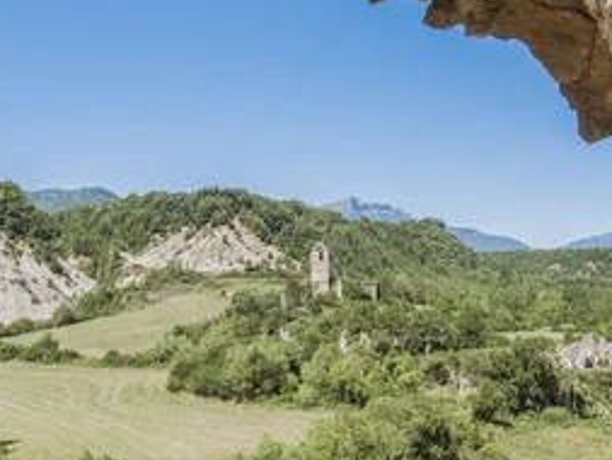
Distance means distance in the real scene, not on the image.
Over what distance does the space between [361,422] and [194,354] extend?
22.3 meters

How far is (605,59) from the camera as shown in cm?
936

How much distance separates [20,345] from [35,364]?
644 cm

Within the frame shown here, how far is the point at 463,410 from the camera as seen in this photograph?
152 ft

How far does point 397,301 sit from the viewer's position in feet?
262

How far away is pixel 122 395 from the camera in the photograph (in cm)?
5241

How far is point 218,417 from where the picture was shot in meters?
47.8

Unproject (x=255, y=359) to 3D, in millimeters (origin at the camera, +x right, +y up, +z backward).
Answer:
(-3759, -9268, -54145)

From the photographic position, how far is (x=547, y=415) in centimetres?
4894

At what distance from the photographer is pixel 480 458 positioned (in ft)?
126

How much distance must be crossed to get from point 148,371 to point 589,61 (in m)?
55.6

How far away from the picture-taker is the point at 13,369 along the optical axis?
58.0 metres

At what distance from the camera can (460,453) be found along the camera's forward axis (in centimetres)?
3880

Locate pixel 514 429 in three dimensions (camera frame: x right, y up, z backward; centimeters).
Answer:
(1242, -1191, -4600)

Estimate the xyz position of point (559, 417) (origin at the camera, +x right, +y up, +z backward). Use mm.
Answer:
(15978, -11766, -48503)

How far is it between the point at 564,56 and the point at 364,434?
2894 cm
